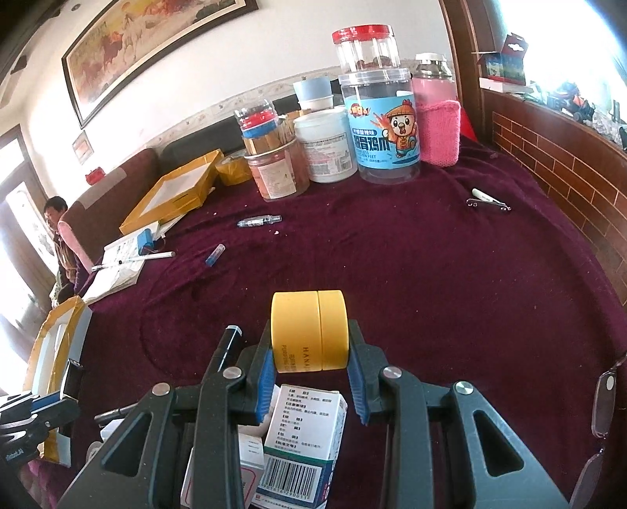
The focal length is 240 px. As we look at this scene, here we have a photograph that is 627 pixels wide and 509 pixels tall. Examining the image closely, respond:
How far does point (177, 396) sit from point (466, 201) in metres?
0.317

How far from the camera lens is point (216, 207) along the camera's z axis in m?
0.415

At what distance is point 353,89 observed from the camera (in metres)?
0.251

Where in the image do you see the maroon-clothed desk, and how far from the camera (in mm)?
(431, 274), 193 mm

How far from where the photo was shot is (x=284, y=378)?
0.528ft

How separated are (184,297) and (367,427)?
0.777ft

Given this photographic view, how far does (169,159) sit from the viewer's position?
1373mm

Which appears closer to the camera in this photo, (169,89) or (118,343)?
(118,343)

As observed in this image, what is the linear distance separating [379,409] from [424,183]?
306mm

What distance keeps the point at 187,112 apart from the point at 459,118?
1.798 m

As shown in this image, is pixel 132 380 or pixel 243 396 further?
pixel 132 380

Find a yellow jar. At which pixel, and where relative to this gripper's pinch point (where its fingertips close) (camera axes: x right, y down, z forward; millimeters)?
[310,331], offset (-2, -8, -33)

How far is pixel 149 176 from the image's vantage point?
4.618ft

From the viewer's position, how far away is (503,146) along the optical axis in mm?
771

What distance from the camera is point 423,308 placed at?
6.80 inches

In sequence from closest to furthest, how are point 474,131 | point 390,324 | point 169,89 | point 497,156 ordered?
point 390,324 < point 497,156 < point 474,131 < point 169,89

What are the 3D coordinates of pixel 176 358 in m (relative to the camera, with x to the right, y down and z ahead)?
(-0.132, 0.093, 0.193)

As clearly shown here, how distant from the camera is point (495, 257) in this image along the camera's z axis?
7.17 inches

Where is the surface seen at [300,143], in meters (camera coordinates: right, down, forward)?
(-0.018, -0.177, 0.327)
